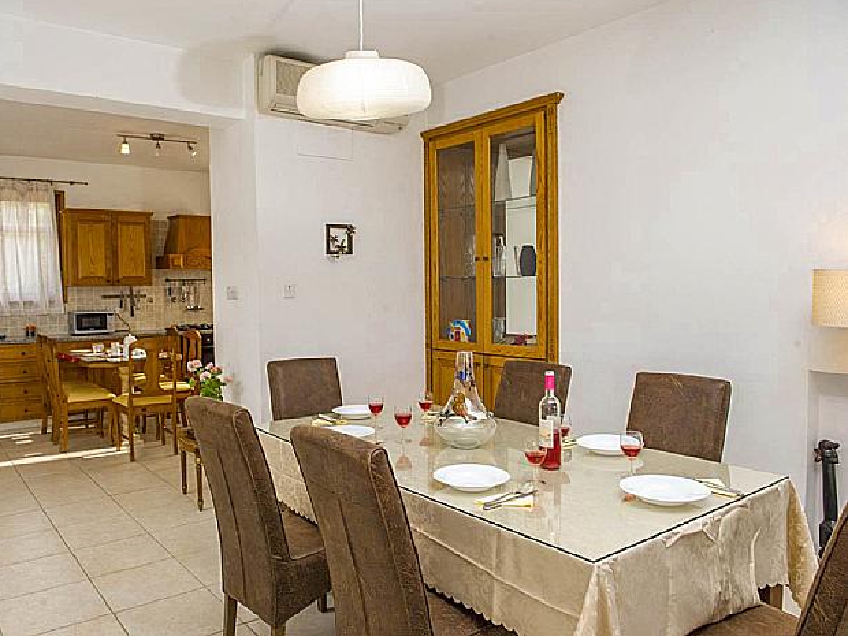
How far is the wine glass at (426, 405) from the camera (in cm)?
290.0
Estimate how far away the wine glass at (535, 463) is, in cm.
205.1
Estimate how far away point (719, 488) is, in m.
1.991
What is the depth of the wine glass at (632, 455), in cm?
207.8
